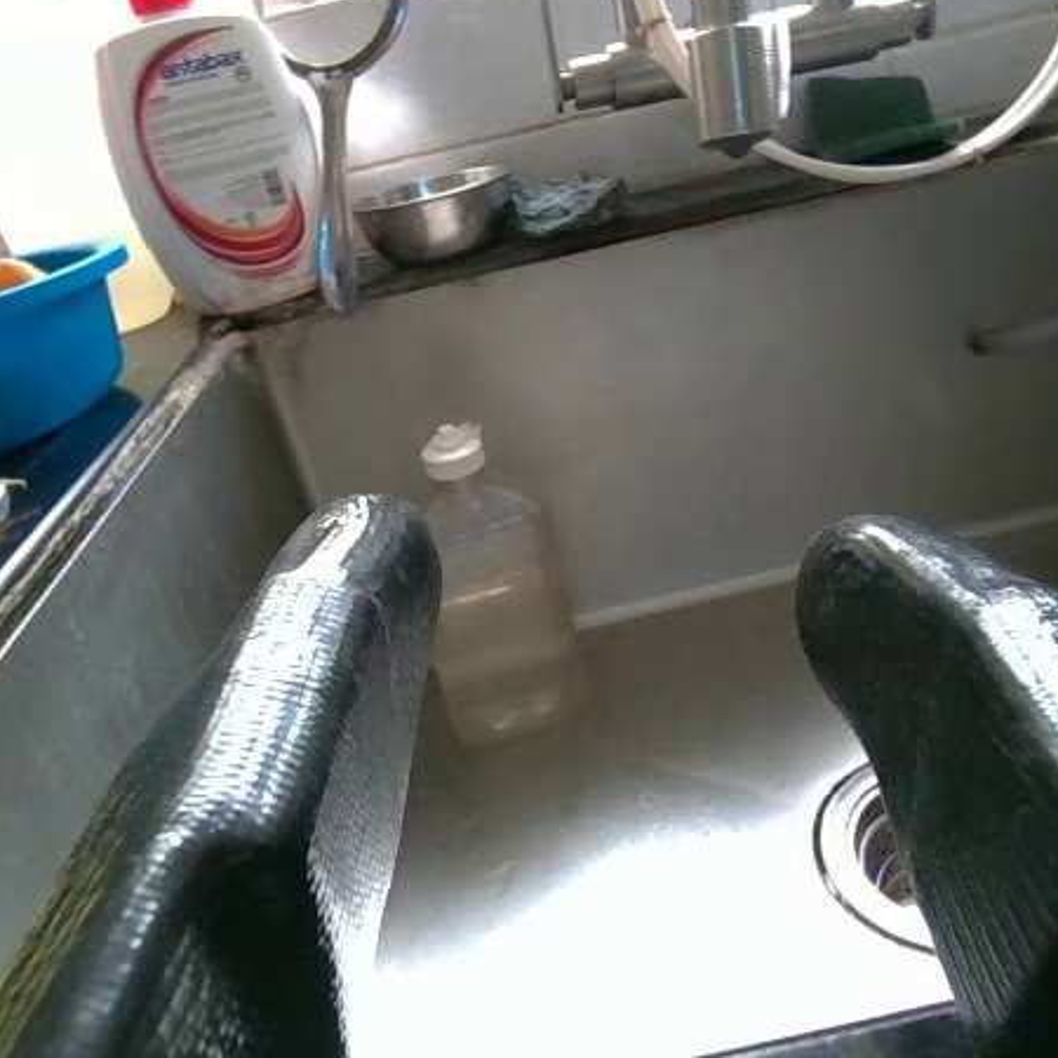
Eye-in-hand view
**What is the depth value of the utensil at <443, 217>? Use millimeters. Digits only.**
472

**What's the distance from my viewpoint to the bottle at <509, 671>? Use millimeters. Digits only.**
505

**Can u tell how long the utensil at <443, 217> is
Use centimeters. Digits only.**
7.7

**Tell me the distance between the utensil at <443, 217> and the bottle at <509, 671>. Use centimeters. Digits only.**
23.9

